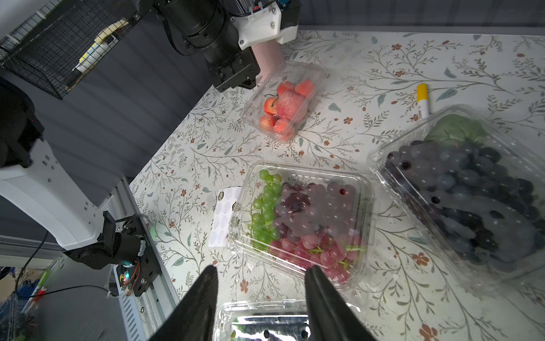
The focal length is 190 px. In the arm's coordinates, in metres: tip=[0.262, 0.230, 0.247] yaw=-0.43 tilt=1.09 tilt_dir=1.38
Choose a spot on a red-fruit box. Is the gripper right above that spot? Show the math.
Red-fruit box: at (279, 107)
Where the gripper would land: (332, 292)
Gap right in the image ≈ -0.045 m
Gap up in the image ≈ 0.319 m
Image right, in the arm's axes = (cos(yaw), sin(yaw)) = (cos(-0.43), sin(-0.43)) = (0.909, -0.417)
Image up, in the arm's axes = (-sin(yaw), cos(yaw)) = (0.417, 0.909)
Move = gap right × image right + gap up × image up = -0.045 × (0.909, -0.417) + 0.319 × (0.417, 0.909) = (0.092, 0.309) m
New position = tip + move = (0.262, 0.230) + (0.092, 0.309) = (0.354, 0.539) m
Distance to move = √(0.092² + 0.309²) = 0.322 m
Lined up (within 0.02 m)? 0.322 ≥ 0.02, so no
